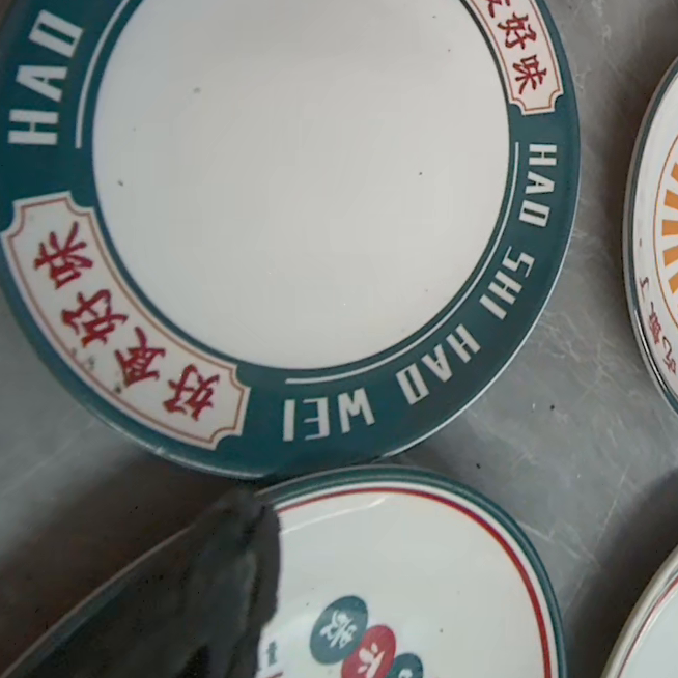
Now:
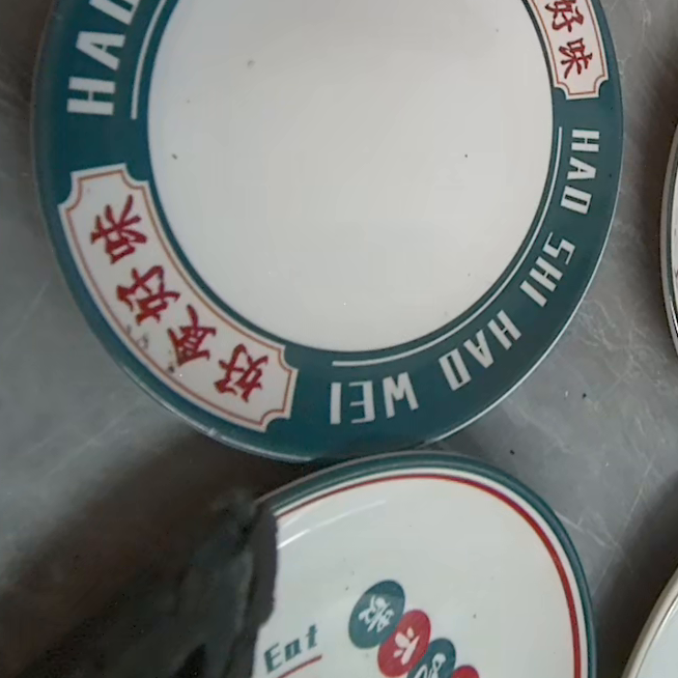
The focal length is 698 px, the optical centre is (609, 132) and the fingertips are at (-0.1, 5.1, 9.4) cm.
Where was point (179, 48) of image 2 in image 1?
[123, 78]
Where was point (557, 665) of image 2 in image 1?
out of view
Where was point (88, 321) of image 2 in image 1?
[32, 345]
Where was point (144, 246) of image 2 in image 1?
[90, 270]
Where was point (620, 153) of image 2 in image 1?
[578, 166]
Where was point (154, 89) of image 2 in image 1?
[99, 119]
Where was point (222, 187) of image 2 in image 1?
[169, 212]
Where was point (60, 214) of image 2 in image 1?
[2, 241]
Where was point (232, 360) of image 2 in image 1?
[182, 380]
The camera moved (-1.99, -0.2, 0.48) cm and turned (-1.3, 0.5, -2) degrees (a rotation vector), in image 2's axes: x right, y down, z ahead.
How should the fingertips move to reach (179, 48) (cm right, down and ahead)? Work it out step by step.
Same point in image 1: (123, 78)
Lens distortion: small
Corrected for the turn = (123, 78) rotated by (1.3, -0.5, 2) degrees = (115, 44)
Disparity in x = 115 − 179 = -64 px
Pixels from centre = 115 − 609 = -494 px
Depth = (focal length × move right − pixels from centre × move ahead) ÷ disparity = (698 × (-1.99) − (-494) × 0.48) ÷ (-64) = (-1389.02 − (-237.12)) ÷ (-64) = -1151.9 ÷ (-64) = 18.0 cm
Right of the camera ≈ -11.1 cm
Down from the camera ≈ -2.0 cm
From the fingertips = (right, down, depth) − fingertips = (-11.1, -2.0, 18.0) − (-0.1, 5.1, 9.4) = (-11.0, -7.1, 8.6) cm
Would the fingertips close on that exact spot? no
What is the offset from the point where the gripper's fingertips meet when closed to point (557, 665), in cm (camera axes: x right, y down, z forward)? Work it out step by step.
Same point in image 1: out of view, so can't triangulate
Depth by eye ≈ 25.5 cm
Right of the camera ≈ -1.9 cm
Down from the camera ≈ 18.2 cm
From the fingertips = (right, down, depth) − fingertips = (-1.9, 18.2, 25.5) − (-0.1, 5.1, 9.4) = (-1.8, 13.1, 16.1) cm
Would the fingertips close on that exact spot? no
